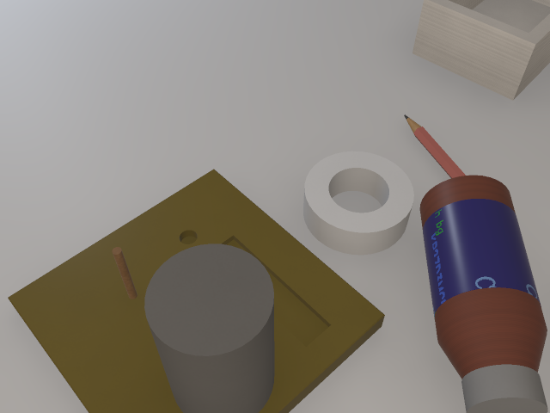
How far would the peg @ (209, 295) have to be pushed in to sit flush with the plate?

2.6 inches

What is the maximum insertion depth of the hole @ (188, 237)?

0.2 inches

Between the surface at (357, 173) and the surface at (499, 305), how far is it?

4.5 inches

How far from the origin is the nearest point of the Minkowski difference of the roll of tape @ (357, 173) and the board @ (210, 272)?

0.5 inches

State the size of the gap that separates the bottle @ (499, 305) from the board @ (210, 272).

0.9 inches

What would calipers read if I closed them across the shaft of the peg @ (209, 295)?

1.7 inches

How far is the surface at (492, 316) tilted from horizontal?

28 deg

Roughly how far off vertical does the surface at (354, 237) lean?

0 deg

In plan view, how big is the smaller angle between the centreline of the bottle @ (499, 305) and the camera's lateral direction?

87 deg

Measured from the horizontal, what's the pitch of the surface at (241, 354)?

90 deg

